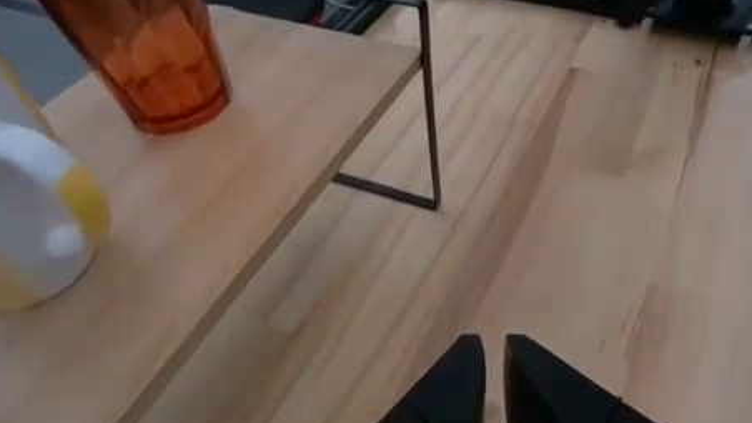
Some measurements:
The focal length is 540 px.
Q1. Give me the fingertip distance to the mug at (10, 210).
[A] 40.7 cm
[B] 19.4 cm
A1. B

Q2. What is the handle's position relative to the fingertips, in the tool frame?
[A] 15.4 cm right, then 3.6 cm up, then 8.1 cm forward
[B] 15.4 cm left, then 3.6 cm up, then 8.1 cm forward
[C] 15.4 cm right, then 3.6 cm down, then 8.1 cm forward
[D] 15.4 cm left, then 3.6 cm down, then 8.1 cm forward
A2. B

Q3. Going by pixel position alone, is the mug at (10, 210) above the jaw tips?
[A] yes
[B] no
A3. A

